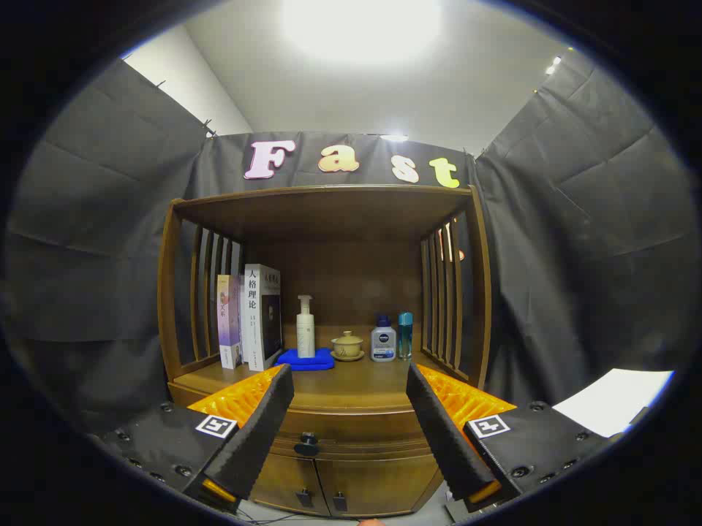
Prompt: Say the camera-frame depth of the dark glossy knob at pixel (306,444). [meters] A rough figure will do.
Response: About 0.26 meters

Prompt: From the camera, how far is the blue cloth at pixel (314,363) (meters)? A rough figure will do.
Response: About 0.48 meters

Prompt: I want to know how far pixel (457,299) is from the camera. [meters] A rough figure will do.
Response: About 0.41 meters

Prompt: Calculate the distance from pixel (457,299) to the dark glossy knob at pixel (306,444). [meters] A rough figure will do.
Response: About 0.39 meters

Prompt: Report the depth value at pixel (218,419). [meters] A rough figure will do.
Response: About 0.06 meters

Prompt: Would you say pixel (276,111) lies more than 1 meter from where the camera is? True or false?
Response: True

